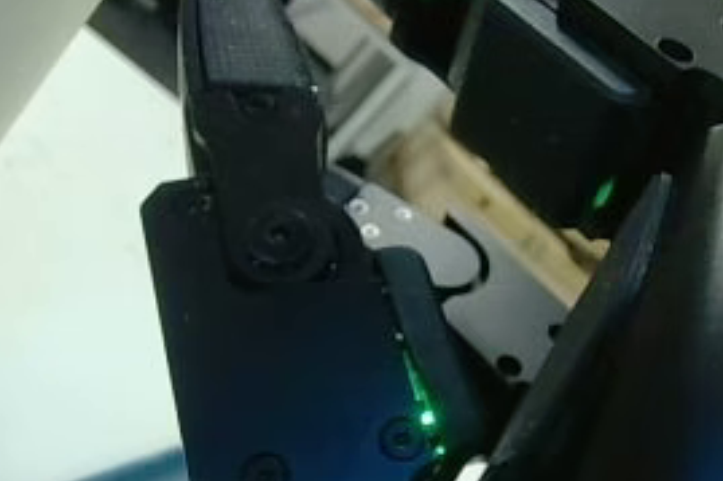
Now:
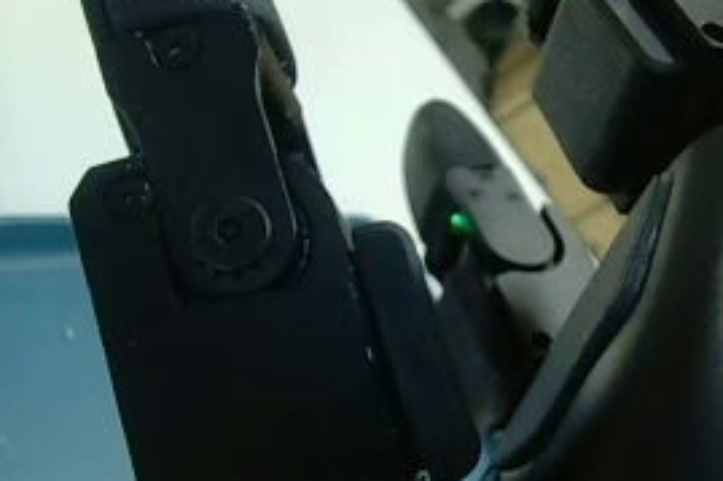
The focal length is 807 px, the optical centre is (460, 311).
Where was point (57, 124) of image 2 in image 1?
[28, 397]
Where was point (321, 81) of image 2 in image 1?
hidden
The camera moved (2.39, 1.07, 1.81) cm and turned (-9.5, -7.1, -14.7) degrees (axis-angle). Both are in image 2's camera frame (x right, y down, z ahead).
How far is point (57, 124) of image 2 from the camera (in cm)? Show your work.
Match in image 1: (28, 397)
Lens distortion: small
Without the rotation = (28, 397) rotated by (9.5, 7.1, 14.7) degrees = (156, 168)
Shift in x = 156 - 57 = 99 px
Pixels from centre = 156 - 460 = -304 px
Depth = (focal length * move right - pixels from centre * move ahead) / shift = (807 * 2.39 - (-304) * 1.81) / 99 = (1928.73 - (-550.24)) / 99 = 2478.97 / 99 = 25.0 cm
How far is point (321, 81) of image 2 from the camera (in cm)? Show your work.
Match in image 1: hidden, so can't triangulate
Estimated depth ~ 42.0 cm
